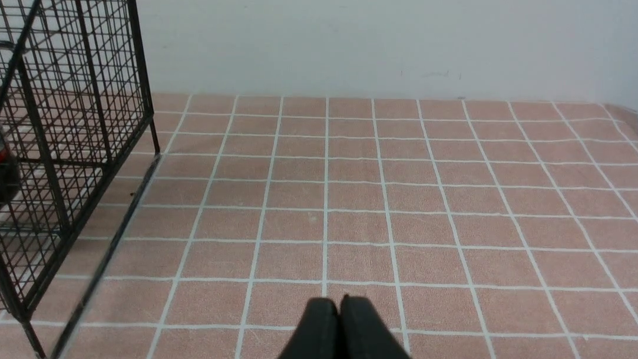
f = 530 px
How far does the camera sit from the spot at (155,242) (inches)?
14.4 in
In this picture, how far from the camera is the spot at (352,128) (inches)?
20.1 in
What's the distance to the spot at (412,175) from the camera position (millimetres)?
442 mm
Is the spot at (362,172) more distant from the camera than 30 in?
no
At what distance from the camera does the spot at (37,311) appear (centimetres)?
31.1 cm
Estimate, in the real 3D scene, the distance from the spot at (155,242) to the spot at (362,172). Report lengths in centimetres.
17.4 cm
